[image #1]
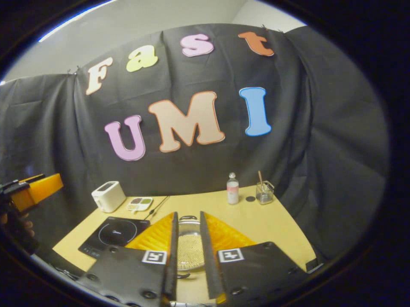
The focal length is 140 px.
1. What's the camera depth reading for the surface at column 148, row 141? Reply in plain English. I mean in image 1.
That's 72.9 centimetres.
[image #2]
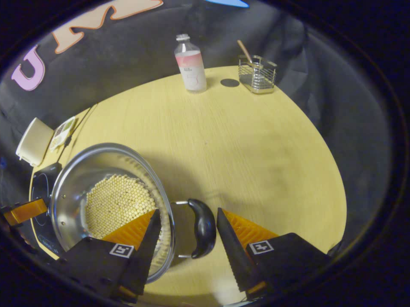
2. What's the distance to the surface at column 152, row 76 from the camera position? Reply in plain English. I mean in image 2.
Roughly 39.3 centimetres.
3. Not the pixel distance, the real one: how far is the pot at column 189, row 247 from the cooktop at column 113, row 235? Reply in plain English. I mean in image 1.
My estimate is 33.4 centimetres.
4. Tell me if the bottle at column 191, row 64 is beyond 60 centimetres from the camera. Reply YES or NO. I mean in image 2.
NO
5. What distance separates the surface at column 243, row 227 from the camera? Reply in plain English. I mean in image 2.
That's 10.2 centimetres.
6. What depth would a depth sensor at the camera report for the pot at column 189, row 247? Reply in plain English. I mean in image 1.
The camera is 40.9 centimetres from the pot at column 189, row 247.
